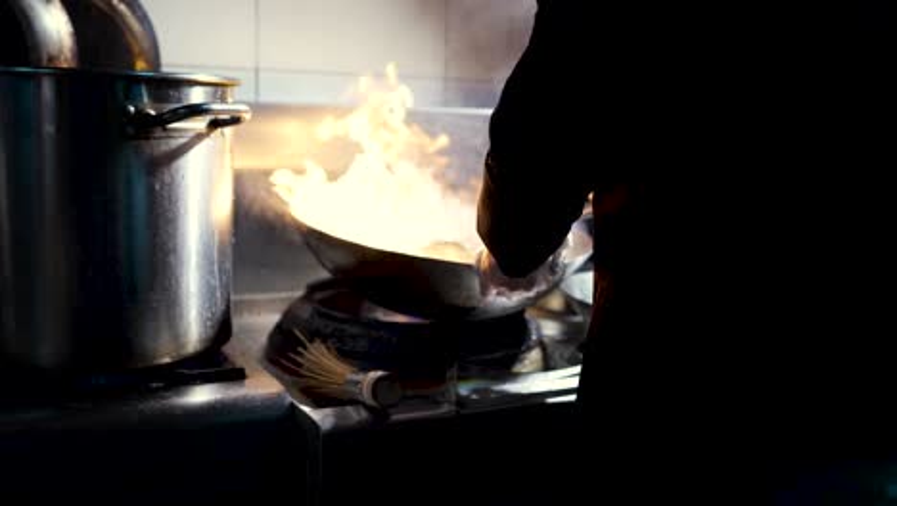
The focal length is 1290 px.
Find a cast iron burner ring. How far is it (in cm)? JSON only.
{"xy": [395, 334], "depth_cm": 174.7}
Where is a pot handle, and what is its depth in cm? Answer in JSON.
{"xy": [190, 112], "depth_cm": 149.2}
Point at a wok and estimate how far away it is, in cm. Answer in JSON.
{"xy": [428, 276], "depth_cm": 171.2}
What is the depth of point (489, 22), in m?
2.43
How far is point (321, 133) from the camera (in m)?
2.13
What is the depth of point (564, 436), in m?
1.64
